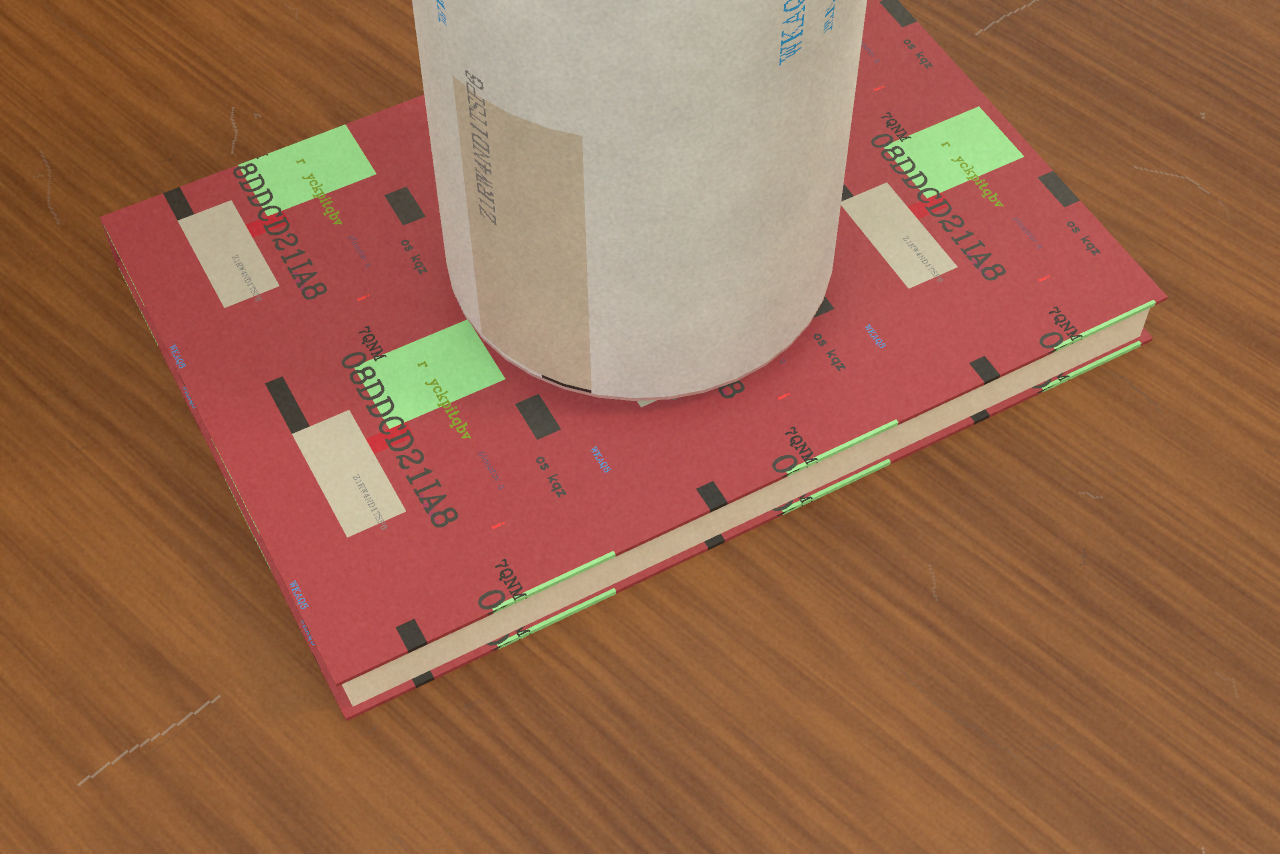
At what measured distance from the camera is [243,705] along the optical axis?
32.4 cm

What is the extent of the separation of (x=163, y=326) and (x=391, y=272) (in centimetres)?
4.4

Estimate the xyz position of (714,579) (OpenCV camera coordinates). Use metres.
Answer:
(0.013, 0.027, 0.339)

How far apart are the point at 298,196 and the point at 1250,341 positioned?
19.0 cm

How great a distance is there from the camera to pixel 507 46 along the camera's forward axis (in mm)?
276

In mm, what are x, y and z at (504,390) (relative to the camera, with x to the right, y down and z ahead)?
(-25, -7, 346)

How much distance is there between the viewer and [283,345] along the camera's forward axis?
0.352m

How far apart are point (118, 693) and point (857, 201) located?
16.8cm

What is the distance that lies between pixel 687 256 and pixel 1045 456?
8.9 centimetres

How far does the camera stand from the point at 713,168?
292mm

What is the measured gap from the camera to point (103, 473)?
35.2 cm

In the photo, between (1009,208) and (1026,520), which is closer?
(1026,520)

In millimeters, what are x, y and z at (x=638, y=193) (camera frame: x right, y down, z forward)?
(0, -37, 294)

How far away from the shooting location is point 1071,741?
32.0 centimetres

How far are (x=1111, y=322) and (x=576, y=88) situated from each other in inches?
5.07

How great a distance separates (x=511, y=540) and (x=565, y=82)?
0.087m

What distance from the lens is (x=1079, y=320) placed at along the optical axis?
0.355 m

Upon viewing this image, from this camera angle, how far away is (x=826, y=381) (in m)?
0.347

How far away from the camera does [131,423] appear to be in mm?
359
